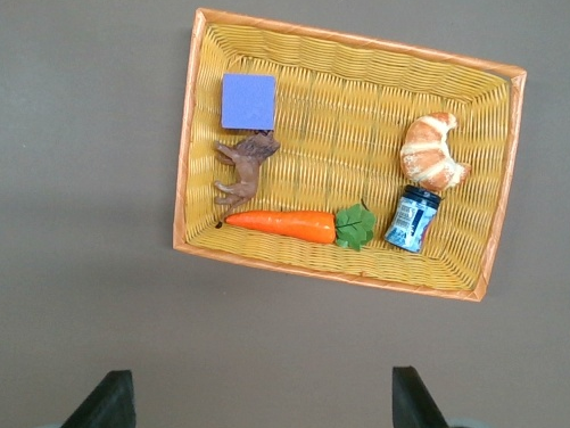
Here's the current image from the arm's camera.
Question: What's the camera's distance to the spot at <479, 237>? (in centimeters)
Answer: 54.9

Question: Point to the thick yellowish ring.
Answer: not found

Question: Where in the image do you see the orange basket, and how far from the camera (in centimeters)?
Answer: <201, 146>, 53.9 cm

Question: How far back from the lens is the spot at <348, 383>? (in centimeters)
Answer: 61.7

